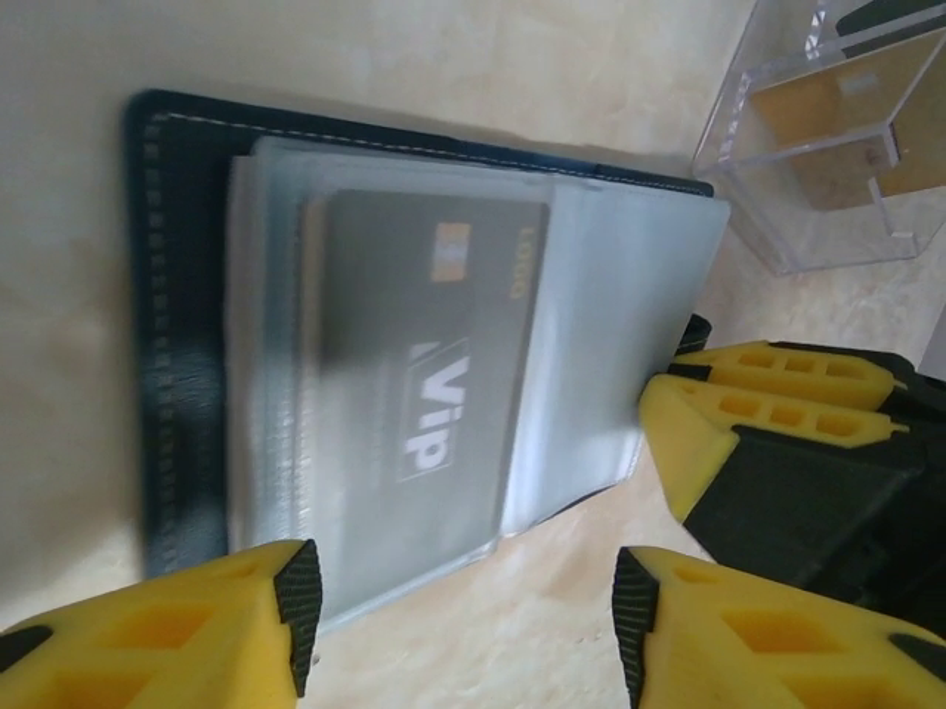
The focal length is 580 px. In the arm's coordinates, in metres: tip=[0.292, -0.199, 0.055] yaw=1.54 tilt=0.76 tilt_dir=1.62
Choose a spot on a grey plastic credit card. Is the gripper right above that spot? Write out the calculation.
Grey plastic credit card: at (429, 340)
Going straight down, the gripper lands at: (362, 490)
Gap right in the image ≈ 0.016 m
Gap up in the image ≈ 0.027 m
Image right, in the arm's axes = (cos(yaw), sin(yaw)) = (cos(1.54), sin(1.54)) = (0.031, 1.000)
Image up, in the arm's axes = (-sin(yaw), cos(yaw)) = (-1.000, 0.031)
Move = gap right · image right + gap up · image up = 0.016 · (0.031, 1.000) + 0.027 · (-1.000, 0.031) = (-0.027, 0.017) m
New position = tip + move = (0.292, -0.199) + (-0.027, 0.017) = (0.265, -0.182) m
Length of the move = √((-0.027)² + 0.017²) = 0.032 m
Lined up (within 0.02 m)? 0.032 ≥ 0.02, so no
